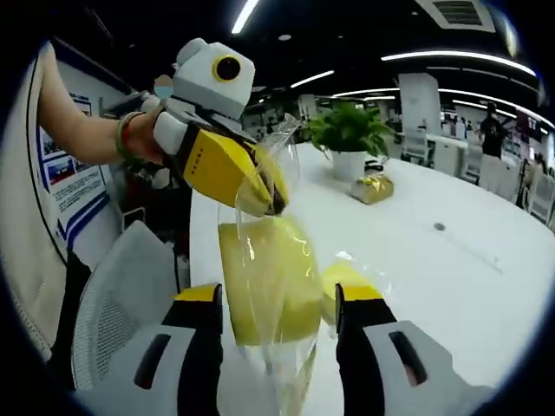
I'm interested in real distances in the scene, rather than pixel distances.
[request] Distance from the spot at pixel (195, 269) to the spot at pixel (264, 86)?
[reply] 598.1 cm
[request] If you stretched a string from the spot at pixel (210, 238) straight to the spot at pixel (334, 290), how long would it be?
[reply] 37.2 cm
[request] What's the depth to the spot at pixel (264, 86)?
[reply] 489.7 cm
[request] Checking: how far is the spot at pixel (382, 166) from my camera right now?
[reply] 79.6 cm
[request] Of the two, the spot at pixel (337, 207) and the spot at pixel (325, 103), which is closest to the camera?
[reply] the spot at pixel (337, 207)
